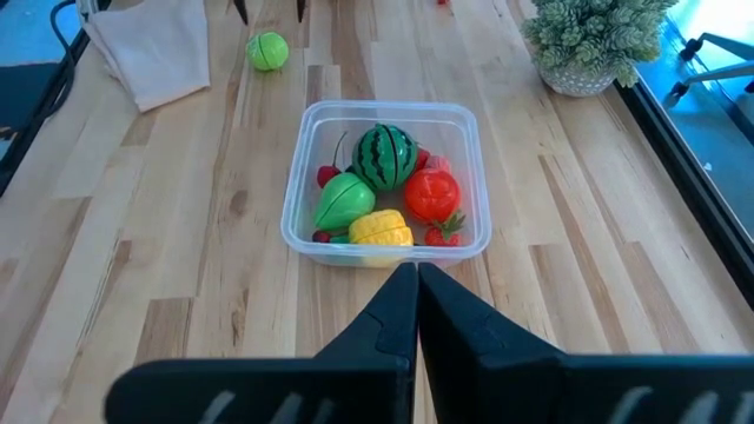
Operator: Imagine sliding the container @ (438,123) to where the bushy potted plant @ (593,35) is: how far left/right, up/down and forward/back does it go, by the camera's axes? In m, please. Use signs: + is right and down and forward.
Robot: (0.165, -0.096, 0.012)
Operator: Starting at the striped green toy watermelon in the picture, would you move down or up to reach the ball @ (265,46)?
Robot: up
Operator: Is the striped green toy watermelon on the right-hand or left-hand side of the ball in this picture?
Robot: right
